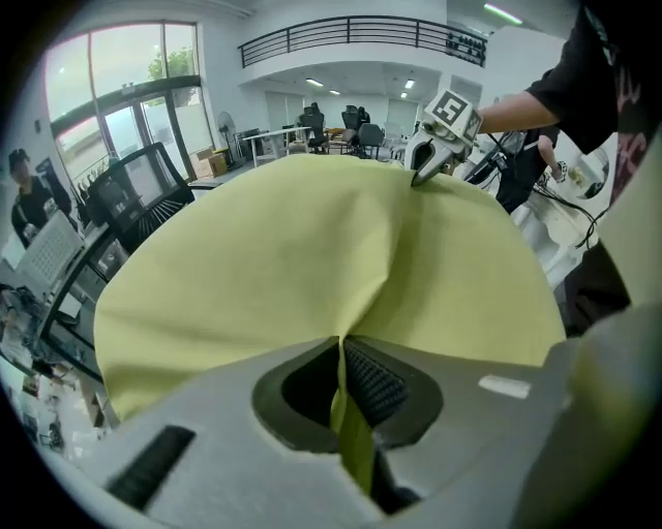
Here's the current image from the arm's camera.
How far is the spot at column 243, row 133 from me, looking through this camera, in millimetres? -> Approximately 3051 millimetres.
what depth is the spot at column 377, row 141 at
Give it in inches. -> Approximately 96.8 inches.
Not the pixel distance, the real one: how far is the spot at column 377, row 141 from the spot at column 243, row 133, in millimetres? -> Approximately 3421 millimetres.
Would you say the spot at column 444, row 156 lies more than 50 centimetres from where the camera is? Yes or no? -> No.
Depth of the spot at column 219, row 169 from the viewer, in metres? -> Approximately 2.870 metres.
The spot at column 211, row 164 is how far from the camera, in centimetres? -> Approximately 261.8 centimetres.
